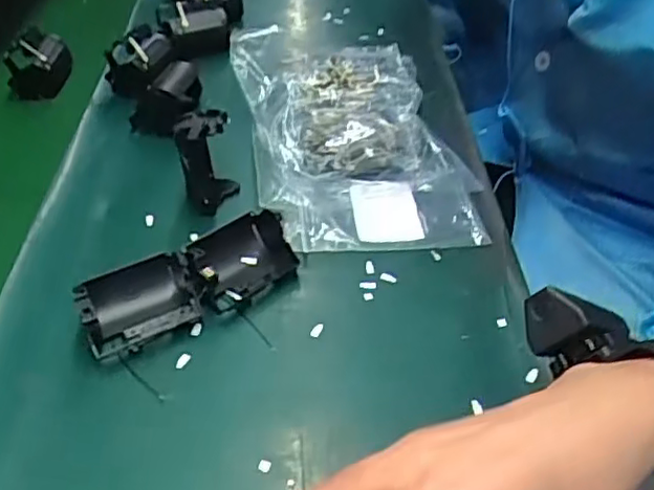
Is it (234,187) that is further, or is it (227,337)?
(234,187)

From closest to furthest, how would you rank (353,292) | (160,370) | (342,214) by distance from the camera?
(160,370) → (353,292) → (342,214)

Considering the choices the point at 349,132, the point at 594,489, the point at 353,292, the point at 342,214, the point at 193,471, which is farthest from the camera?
the point at 349,132

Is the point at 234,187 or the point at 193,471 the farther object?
the point at 234,187

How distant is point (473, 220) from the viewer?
1.724ft

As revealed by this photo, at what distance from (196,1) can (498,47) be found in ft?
1.740

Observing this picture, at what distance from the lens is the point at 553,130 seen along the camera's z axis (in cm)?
69.6

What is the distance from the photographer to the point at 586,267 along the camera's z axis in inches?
26.32

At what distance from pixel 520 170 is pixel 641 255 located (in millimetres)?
168

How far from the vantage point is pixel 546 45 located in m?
0.711

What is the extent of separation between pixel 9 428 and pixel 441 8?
916mm

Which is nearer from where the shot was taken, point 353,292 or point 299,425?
point 299,425

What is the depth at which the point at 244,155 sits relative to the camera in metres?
0.741

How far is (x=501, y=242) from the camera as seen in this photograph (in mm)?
507

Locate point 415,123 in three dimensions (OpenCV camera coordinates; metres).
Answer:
(0.082, -0.113, 0.627)

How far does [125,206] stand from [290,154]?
0.144 m

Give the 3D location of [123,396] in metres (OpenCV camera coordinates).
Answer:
(-0.122, 0.090, 0.403)

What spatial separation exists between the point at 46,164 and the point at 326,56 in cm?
33.7

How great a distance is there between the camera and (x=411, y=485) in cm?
26.3

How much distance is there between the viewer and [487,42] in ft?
3.478

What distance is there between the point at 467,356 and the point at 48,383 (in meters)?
0.260

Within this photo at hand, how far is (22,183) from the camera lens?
2.583ft

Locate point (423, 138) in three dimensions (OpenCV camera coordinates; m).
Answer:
(0.086, -0.095, 0.602)
